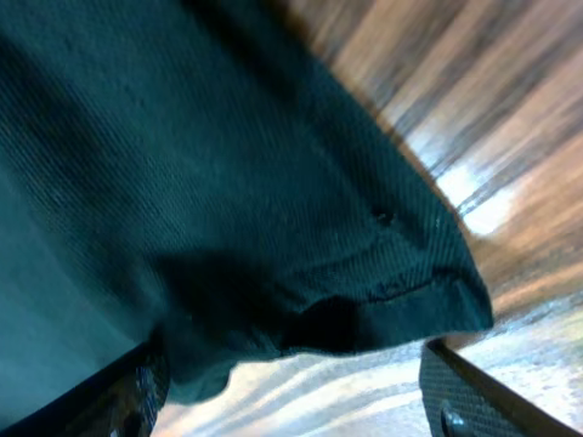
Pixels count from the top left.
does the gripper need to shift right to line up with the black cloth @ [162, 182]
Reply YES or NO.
NO.
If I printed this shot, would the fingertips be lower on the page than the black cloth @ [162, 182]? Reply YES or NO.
YES.
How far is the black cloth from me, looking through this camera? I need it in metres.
Around 0.073 m.
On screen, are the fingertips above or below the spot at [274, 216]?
Below.
